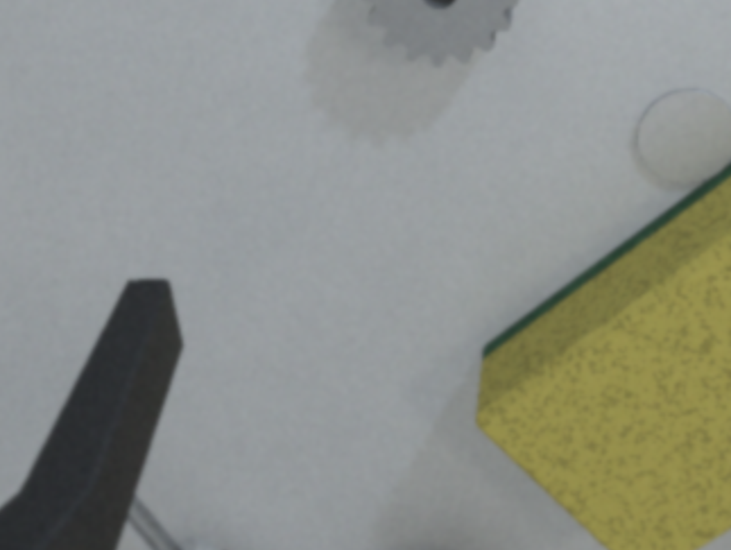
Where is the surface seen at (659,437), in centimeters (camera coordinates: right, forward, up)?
(6.7, 25.6, -3.7)

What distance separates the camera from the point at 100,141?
0.28 meters

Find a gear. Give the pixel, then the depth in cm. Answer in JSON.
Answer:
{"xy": [431, 5], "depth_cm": 23.4}

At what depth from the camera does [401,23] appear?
23.6 cm

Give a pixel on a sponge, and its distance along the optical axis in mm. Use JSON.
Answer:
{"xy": [704, 356], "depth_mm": 244}

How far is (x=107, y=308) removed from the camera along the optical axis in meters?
0.30

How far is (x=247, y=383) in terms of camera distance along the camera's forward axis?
307 mm

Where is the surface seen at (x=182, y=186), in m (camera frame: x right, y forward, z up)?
(-0.045, 0.281, 0.022)

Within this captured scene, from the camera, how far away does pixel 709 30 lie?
24.2 cm

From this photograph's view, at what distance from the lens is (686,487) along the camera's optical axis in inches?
10.32

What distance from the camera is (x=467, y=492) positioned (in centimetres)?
31.4

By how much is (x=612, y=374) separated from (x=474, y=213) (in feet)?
0.17

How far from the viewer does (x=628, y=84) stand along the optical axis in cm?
25.1
